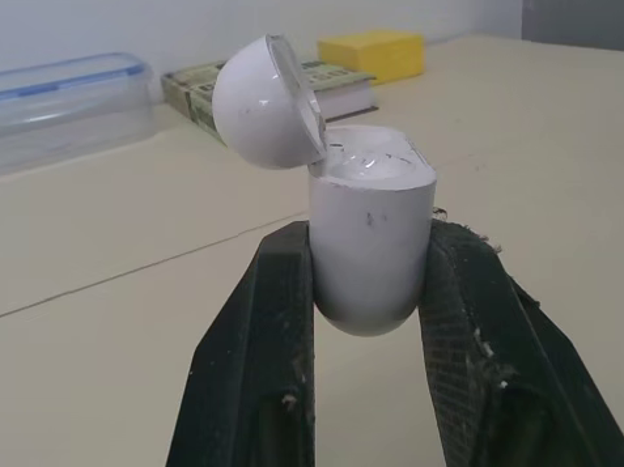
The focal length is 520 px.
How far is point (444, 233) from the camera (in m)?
0.08
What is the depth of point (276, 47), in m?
0.08
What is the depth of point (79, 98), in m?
0.47
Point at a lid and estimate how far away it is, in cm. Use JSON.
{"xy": [264, 109], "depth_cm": 7.3}
